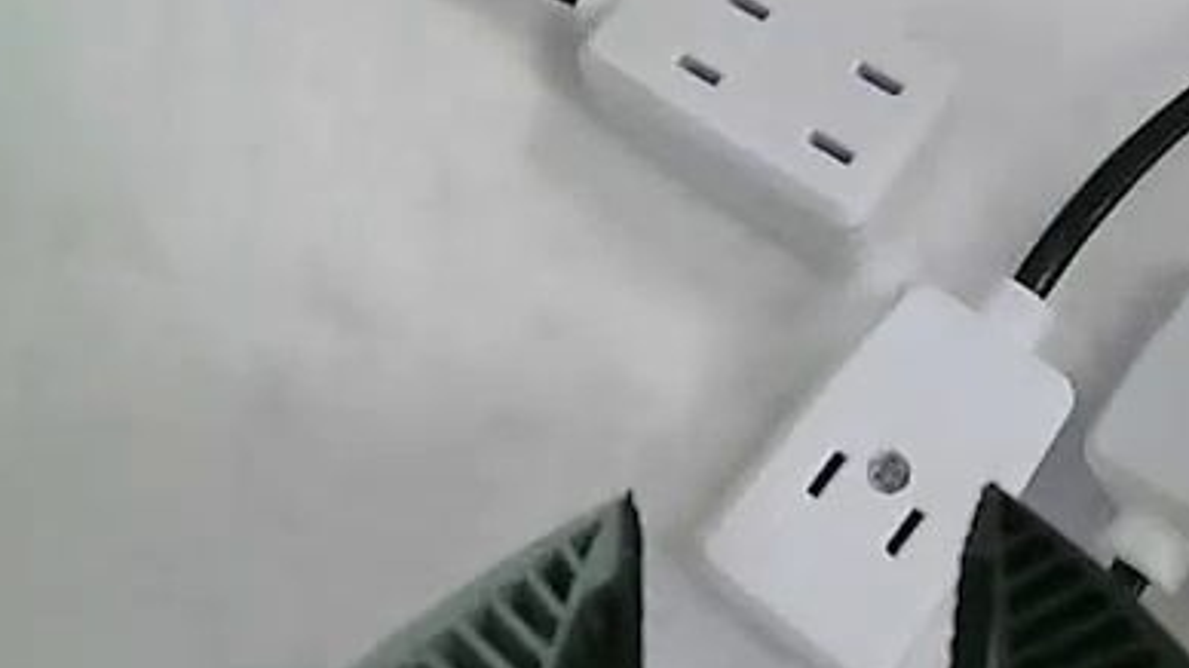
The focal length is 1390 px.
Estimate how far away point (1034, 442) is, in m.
0.157
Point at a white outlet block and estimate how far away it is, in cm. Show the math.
Location: (838, 537)
Opposite edges: (775, 632), (1015, 326)
Apparent span = √((1015 − 775)² + (632 − 326)²) = 389 px
Actual span ≈ 4.5 cm
Distance from the camera = focal length × actual span ÷ apparent span = 1390 × 4.5 ÷ 389 = 16.1 cm
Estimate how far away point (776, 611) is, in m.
0.153
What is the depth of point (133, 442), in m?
0.178
